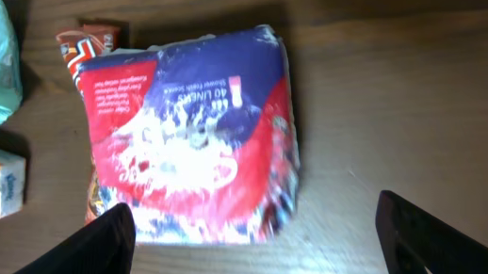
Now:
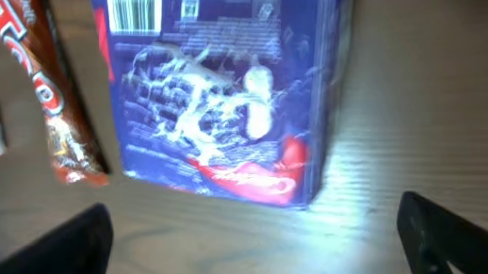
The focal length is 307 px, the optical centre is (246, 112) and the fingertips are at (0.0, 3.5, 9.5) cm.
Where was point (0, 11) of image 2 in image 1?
[81, 54]
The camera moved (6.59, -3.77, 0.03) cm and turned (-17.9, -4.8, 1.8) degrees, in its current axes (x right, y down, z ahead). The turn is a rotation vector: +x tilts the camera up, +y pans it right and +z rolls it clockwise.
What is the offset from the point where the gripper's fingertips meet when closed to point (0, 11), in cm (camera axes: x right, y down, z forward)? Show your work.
Match in image 1: (81, 54)
Lens distortion: small
With the camera's turn undone = (81, 54) rotated by (17.9, 4.8, -1.8) degrees = (93, -45)
Disparity in x = 93 - 0 = 93 px
Pixels from centre = 93 - 246 = -153 px
Depth = (focal length * move right - pixels from centre * move ahead) / disparity = (307 * 6.59 - (-153) * 0.03) / 93 = (2023.13 - (-4.59)) / 93 = 2027.72 / 93 = 21.8 cm
Right of the camera: about -17.8 cm
Down from the camera: about -7.2 cm
Offset = (right, down, depth) - fingertips = (-17.8, -7.2, 21.8) - (0.0, 3.5, 9.5) = (-17.8, -10.7, 12.3) cm
Between the fingers? no
